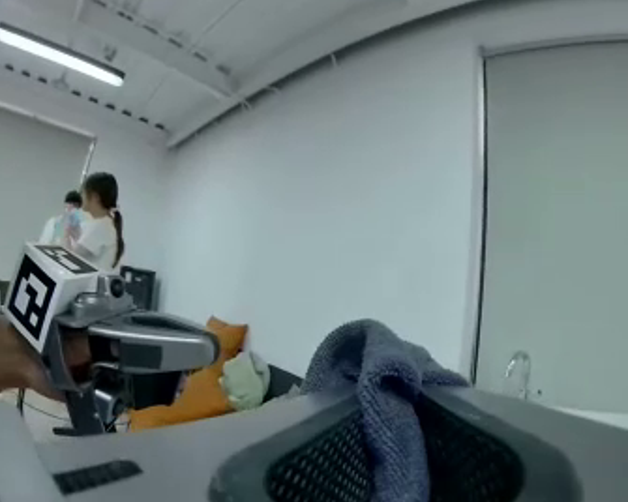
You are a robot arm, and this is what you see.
Distance of the point at 570,266 from the lens in metres? Depth: 0.80 m.
Find out if the point at 544,285 is farther than 1.8 m from the camera
True or false? false
What is the depth value of the point at 280,15 in metres? That's 1.64 m.
